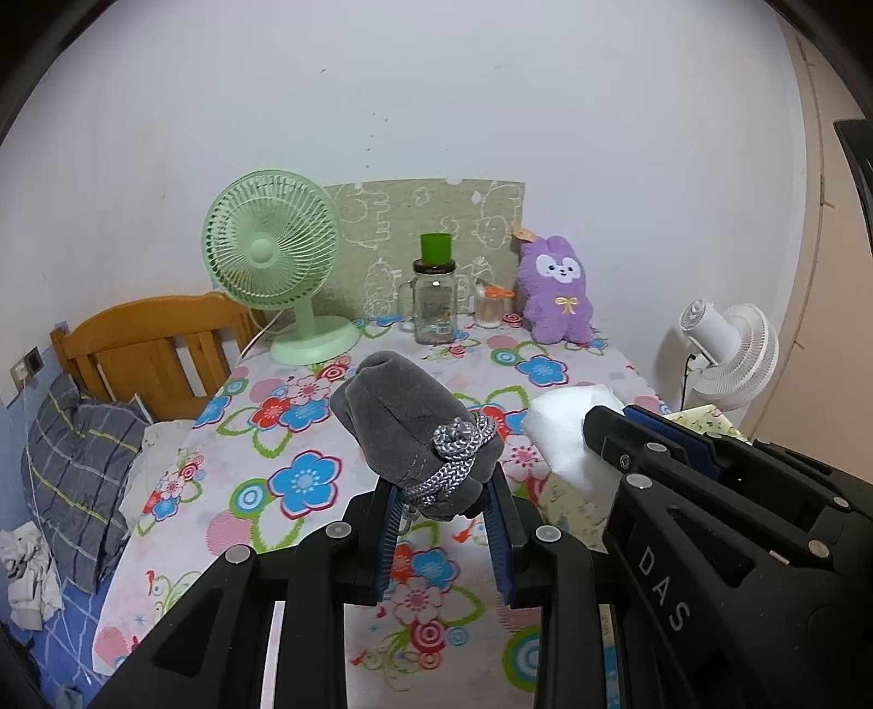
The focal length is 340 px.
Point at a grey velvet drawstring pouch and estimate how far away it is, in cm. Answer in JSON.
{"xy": [404, 420], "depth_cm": 9.1}
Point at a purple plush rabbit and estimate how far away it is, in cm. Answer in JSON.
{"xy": [557, 298], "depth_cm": 56.4}
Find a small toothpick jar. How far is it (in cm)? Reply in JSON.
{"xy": [491, 308], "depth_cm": 62.4}
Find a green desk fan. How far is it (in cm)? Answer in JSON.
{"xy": [268, 262], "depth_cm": 39.8}
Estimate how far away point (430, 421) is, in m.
0.092
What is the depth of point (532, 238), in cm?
60.7
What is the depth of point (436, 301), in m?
0.545
